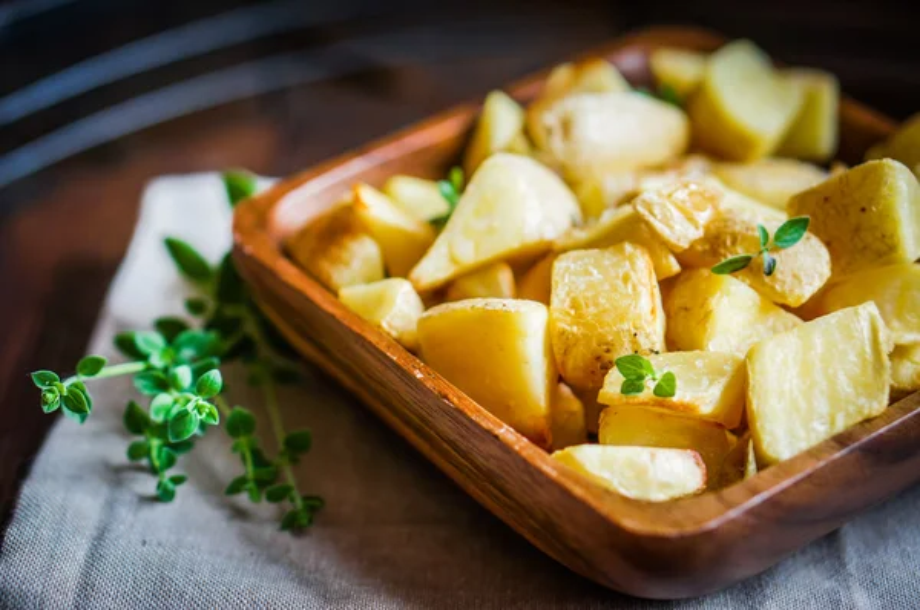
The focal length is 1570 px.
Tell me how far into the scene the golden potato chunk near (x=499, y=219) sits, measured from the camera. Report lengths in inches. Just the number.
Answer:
12.9
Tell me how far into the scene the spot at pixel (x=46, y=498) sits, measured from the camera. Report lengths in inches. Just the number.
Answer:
13.2
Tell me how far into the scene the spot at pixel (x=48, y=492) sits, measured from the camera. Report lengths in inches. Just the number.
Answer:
13.2
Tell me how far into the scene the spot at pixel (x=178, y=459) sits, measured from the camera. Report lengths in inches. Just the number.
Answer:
13.8
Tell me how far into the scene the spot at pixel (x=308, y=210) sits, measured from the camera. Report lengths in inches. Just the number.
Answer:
14.5
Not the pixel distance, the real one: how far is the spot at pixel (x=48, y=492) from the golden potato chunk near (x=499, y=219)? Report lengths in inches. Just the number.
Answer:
4.4
